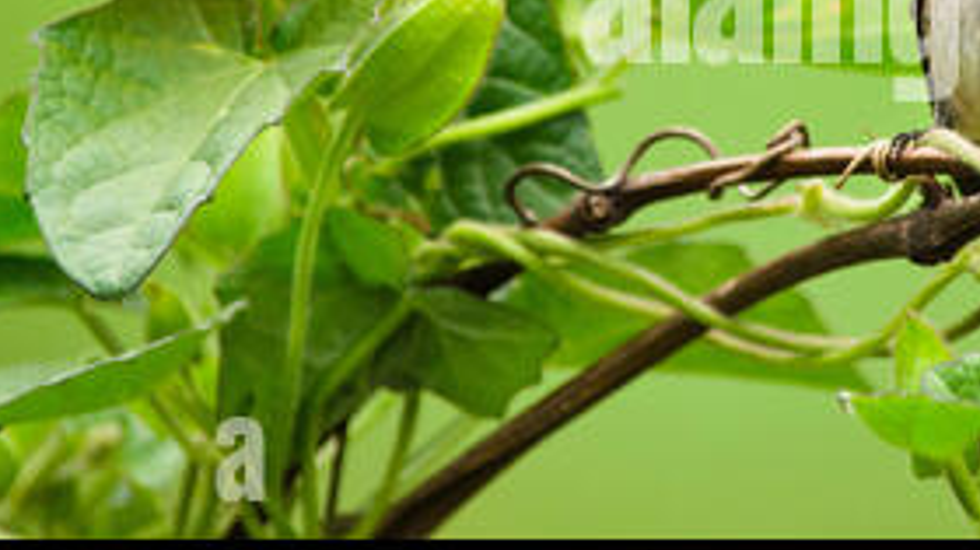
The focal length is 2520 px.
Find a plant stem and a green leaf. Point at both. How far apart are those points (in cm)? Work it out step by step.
Plant stem: pixel (309, 282), depth ~ 34.0 cm
Green leaf: pixel (152, 117), depth ~ 32.7 cm
Difference in the image plane ~ 2.9 cm
Depth difference = 34.0 - 32.7 = 1.3 cm
Distance = sqrt(difference in the image plane**2 + depth difference**2) = sqrt(2.9**2 + 1.3**2) = 3.2 cm
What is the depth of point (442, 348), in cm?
36.2
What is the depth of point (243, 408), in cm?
35.9
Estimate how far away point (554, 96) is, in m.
0.377
